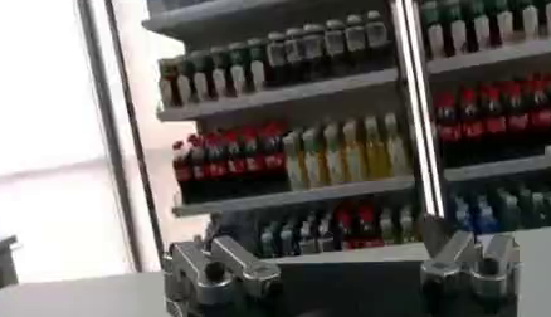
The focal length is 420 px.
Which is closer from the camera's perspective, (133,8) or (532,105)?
(532,105)

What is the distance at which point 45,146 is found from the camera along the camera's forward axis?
2.53m

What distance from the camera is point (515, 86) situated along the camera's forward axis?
4.139ft

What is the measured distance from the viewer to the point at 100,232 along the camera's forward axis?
8.303 feet

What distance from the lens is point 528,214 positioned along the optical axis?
1250 mm

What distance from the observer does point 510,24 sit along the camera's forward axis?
1.22m

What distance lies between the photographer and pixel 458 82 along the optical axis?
4.934 feet

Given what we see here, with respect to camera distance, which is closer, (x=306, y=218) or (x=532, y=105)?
(x=532, y=105)

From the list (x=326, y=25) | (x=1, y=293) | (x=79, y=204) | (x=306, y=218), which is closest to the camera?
(x=1, y=293)

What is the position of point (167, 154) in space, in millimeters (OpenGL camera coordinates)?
(-563, 26, -2309)

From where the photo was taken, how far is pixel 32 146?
8.396 feet

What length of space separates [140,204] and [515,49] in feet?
6.54

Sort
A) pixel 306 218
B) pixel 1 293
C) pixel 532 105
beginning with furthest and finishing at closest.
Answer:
1. pixel 306 218
2. pixel 532 105
3. pixel 1 293

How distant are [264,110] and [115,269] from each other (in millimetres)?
1422

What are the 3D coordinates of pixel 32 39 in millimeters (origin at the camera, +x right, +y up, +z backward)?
(-1329, 657, -2431)

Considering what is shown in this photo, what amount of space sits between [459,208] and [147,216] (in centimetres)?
168.7

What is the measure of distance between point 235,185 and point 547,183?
1104 millimetres

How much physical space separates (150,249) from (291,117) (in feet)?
3.96

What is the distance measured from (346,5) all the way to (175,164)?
2.883 feet

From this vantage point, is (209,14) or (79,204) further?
(79,204)

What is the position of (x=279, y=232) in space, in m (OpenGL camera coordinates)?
(0.021, -0.274, -1.592)

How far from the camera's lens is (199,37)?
1.80m

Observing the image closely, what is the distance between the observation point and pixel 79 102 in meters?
2.42
